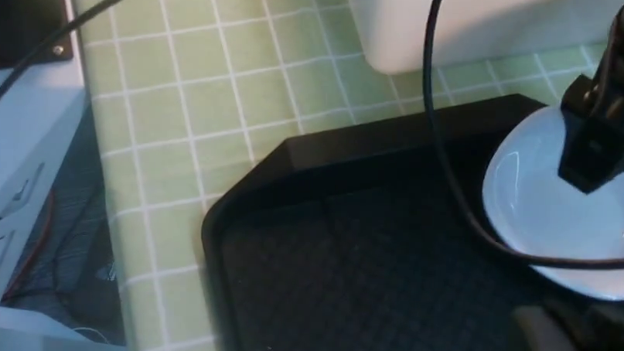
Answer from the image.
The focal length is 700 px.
Operator: What's the z-distance of the point at <495, 324> from the camera? [cm] Leave out the unit.
Robot: 43.4
Operator: Compare the depth of the point at <265, 285> and the point at <239, 85>; which is closer to the camera?
Robot: point at <265, 285>
Operator: How far is it from the point at <597, 105> over to the point at <239, 85>? [cm] Leave out the unit.
Robot: 25.9
Operator: I want to know how far the point at <60, 90> is from the camera. [cm] Leave out the unit.
Robot: 51.9
